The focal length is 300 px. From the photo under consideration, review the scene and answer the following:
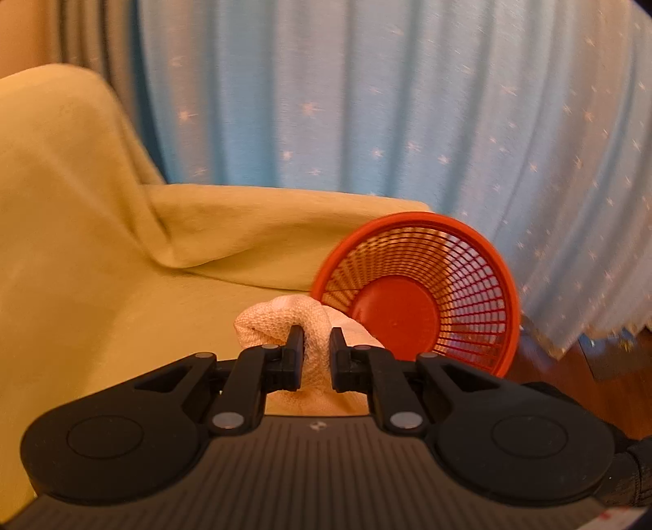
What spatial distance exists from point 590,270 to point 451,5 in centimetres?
87.6

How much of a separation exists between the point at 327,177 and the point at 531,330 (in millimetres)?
931

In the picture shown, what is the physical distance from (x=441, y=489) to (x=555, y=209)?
804mm

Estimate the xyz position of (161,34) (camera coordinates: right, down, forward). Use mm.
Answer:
(-307, -410, 391)

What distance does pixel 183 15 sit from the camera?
38.5 centimetres

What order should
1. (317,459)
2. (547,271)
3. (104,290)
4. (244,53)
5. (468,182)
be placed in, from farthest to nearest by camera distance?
(547,271) → (468,182) → (244,53) → (104,290) → (317,459)

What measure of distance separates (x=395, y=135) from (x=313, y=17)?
0.284m

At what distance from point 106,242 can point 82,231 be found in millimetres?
59

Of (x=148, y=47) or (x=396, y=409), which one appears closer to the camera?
(x=396, y=409)

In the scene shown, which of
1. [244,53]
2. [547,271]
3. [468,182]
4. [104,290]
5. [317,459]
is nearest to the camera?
[317,459]

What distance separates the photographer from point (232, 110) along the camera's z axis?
550mm

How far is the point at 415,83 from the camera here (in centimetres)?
49.8

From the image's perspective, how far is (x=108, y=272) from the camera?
0.386 m

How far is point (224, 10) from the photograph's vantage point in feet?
1.363

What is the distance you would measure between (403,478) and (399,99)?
0.606 meters

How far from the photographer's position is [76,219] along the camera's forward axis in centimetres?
30.4

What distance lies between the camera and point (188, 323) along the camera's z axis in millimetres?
449

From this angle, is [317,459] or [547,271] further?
[547,271]

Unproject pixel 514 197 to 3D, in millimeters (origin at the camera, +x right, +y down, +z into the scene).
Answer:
(436, -138, 615)

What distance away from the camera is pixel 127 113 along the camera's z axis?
465mm

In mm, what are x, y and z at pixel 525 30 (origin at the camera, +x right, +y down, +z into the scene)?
(388, -443, 380)

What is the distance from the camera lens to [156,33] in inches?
15.30

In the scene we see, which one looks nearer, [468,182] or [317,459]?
[317,459]
